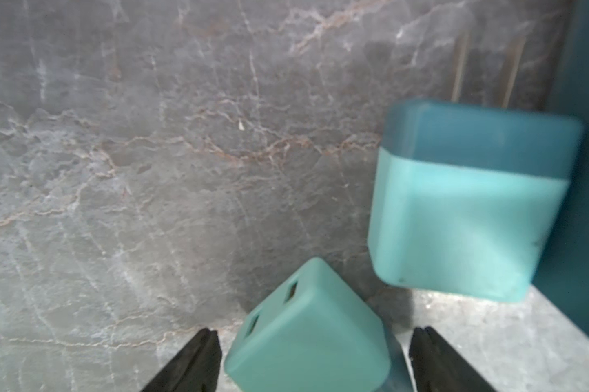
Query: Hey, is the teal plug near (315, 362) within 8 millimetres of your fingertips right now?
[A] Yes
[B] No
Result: B
